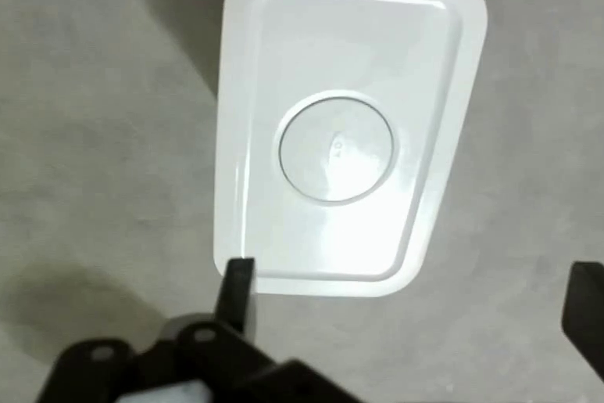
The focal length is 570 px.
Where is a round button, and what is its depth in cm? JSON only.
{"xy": [337, 144], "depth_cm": 25.1}
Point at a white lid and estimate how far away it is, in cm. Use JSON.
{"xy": [355, 30], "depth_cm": 22.6}
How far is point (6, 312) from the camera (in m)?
0.496
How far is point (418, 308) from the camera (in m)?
0.529
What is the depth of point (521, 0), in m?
0.387
